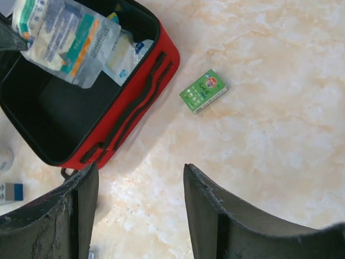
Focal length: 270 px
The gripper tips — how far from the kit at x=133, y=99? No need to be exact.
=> 233 millimeters.
